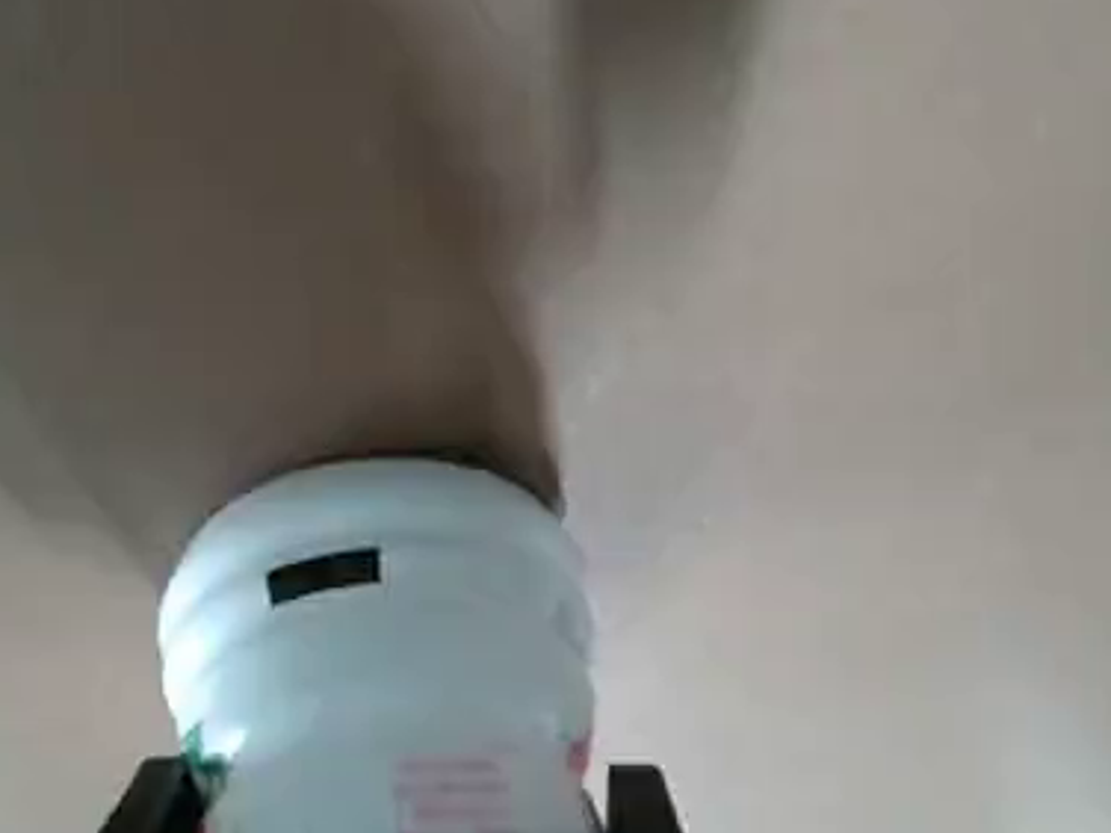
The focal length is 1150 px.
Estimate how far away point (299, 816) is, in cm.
12.3
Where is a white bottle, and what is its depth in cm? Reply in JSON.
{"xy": [376, 627], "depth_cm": 13.7}
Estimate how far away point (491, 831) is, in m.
0.12
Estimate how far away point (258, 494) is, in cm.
15.1
